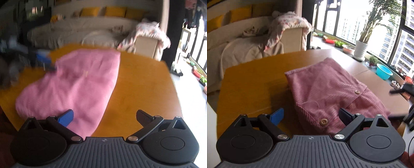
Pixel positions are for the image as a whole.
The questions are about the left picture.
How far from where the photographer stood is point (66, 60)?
27.7 centimetres

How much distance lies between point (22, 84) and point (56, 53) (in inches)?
9.80

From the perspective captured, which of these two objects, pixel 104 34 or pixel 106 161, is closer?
pixel 106 161

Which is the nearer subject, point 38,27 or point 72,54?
point 72,54

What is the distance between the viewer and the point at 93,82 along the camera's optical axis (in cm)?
19.9

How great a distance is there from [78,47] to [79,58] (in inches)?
10.77

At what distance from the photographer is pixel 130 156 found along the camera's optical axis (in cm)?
4.3

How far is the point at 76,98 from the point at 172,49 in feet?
4.918

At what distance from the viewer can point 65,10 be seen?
5.549ft

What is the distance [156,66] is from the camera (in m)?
0.373

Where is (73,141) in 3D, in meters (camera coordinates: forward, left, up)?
(0.054, 0.020, -0.035)

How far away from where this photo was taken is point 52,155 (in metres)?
0.040

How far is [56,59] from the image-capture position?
0.376 meters

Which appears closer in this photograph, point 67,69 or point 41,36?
point 67,69

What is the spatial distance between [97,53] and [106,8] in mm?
1731

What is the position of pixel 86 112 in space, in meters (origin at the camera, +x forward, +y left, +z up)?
(0.161, 0.032, -0.042)

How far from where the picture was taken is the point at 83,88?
0.572 feet

